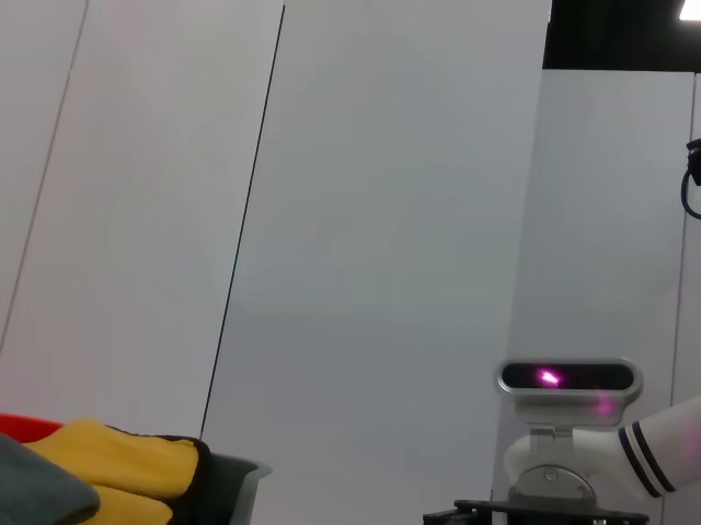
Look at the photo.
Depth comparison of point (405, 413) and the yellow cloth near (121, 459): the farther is point (405, 413).
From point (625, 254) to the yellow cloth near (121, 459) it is 1.33 m.
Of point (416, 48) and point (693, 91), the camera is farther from point (693, 91).
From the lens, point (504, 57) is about 0.98 m away.
